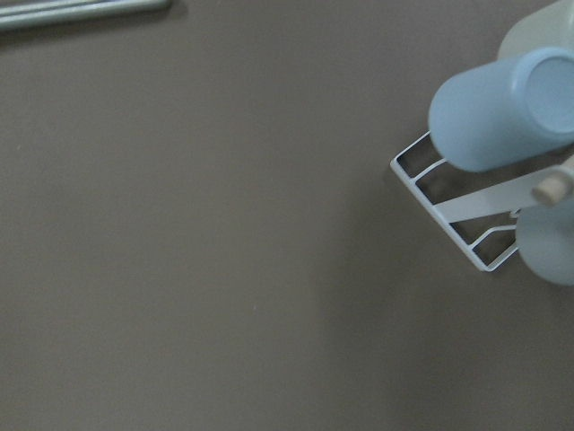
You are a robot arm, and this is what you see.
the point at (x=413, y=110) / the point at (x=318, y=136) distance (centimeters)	9.4
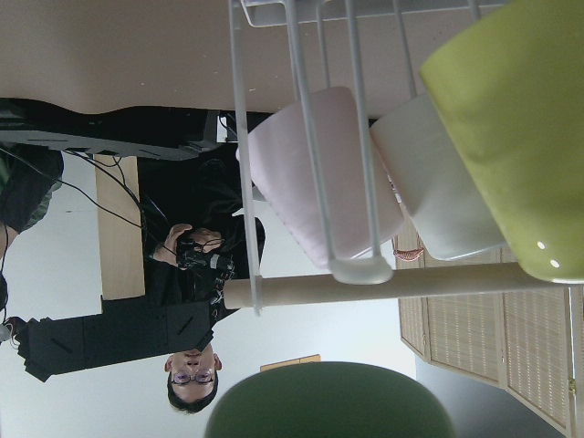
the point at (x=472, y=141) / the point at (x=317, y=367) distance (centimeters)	14.2
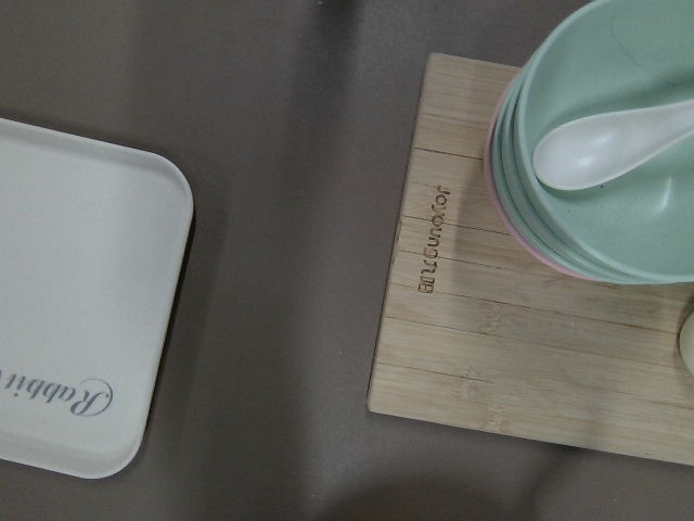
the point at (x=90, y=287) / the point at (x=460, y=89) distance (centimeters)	28.1
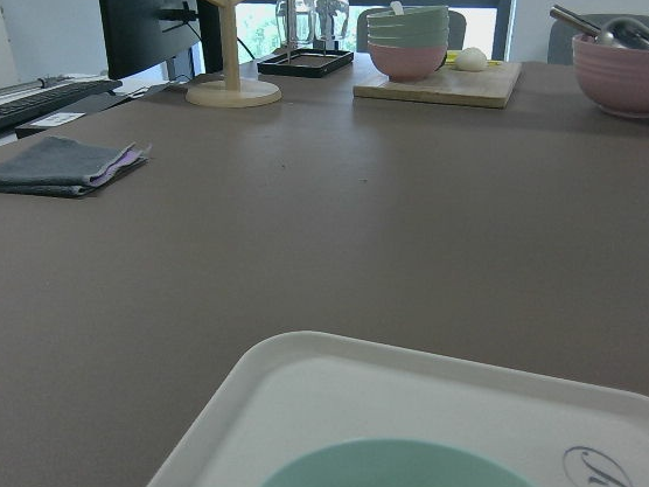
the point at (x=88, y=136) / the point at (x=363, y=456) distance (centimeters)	58.5
